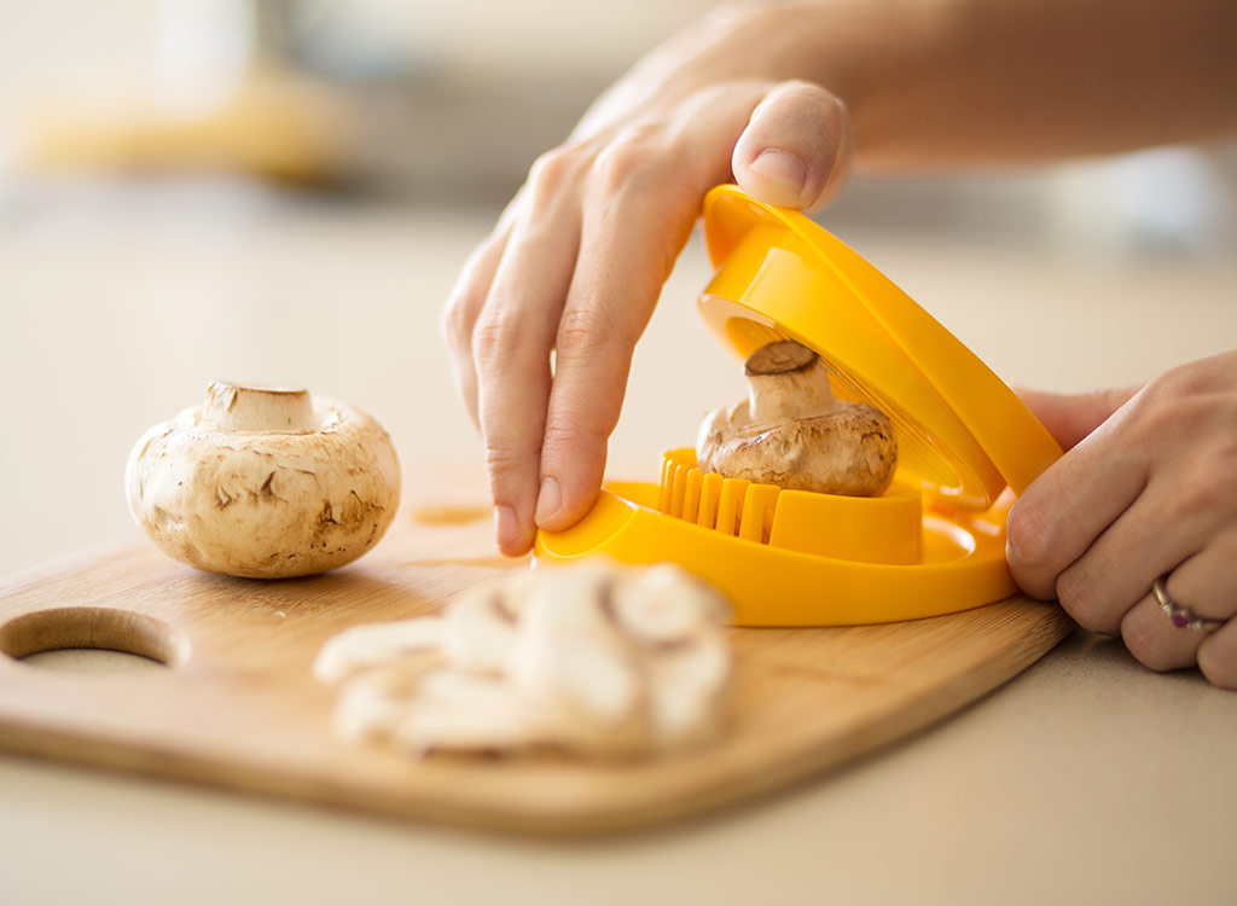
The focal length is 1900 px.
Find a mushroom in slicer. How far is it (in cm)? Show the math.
Position in the image: (797, 430)
Edge pixels: (714, 410), (896, 459)
Apparent size = √((896 − 714)² + (459 − 410)²) = 188 px
Actual size ≈ 4.5 cm
Distance from the camera = focal length × actual size / apparent size = 1900 × 4.5 / 188 = 45.5 cm
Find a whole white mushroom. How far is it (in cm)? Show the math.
Position in the image: (263, 482)
Edge pixels: (125, 482), (398, 482)
Apparent size = 398 − 125 = 273 px
Actual size ≈ 6.3 cm
Distance from the camera = focal length × actual size / apparent size = 1900 × 6.3 / 273 = 43.8 cm
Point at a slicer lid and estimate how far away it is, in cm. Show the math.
Position in the image: (869, 349)
Edge pixels: (706, 213), (1029, 481)
Apparent size = √((1029 − 706)² + (481 − 213)²) = 420 px
Actual size ≈ 9.7 cm
Distance from the camera = focal length × actual size / apparent size = 1900 × 9.7 / 420 = 43.9 cm
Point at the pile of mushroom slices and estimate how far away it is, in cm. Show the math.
Position in the image: (545, 665)
Edge pixels: (321, 680), (726, 650)
Apparent size = √((726 − 321)² + (680 − 650)²) = 406 px
Actual size ≈ 7.6 cm
Distance from the camera = focal length × actual size / apparent size = 1900 × 7.6 / 406 = 35.6 cm
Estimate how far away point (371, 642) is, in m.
0.374
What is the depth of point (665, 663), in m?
0.355
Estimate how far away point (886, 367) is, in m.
0.431
